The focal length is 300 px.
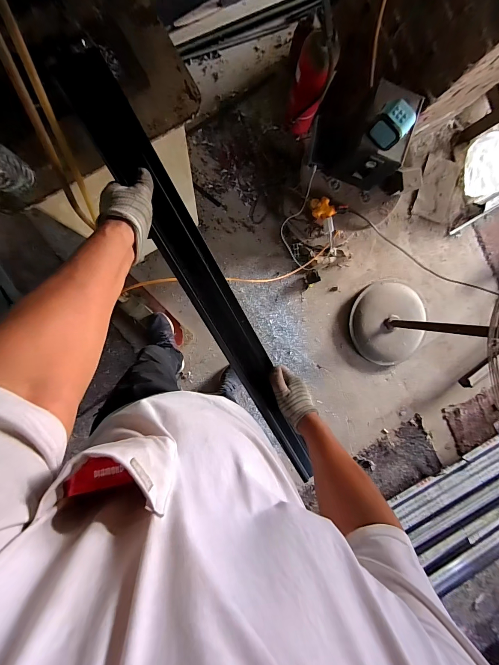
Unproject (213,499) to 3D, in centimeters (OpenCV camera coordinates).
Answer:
(-3.4, 15.7, 27.8)

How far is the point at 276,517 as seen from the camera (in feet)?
0.888

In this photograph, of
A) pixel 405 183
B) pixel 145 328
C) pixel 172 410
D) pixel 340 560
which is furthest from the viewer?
pixel 145 328

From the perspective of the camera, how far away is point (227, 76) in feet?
4.334

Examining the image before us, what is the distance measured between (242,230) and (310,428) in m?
1.067

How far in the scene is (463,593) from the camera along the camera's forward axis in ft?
5.894

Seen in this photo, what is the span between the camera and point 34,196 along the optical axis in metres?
0.516

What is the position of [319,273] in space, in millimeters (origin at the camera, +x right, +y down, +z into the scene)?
(331, -280, 1412)

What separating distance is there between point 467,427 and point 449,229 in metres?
1.074

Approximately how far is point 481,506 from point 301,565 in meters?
1.865

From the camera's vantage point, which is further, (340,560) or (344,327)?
(344,327)

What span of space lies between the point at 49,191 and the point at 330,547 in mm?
654

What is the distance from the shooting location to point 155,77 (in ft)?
1.717

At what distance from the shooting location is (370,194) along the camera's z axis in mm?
1074

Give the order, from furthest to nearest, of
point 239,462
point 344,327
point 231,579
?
1. point 344,327
2. point 239,462
3. point 231,579

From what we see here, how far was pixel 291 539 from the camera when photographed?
0.238 meters

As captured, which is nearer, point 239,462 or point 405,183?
point 239,462

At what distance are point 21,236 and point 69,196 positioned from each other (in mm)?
1030

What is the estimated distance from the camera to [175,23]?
126.8 centimetres

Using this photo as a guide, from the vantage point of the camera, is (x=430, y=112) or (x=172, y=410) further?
(x=430, y=112)

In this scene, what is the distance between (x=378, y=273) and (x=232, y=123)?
3.191 feet

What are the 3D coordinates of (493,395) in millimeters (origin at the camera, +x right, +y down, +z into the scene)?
(1297, 334, 1580)

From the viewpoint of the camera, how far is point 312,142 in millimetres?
1029
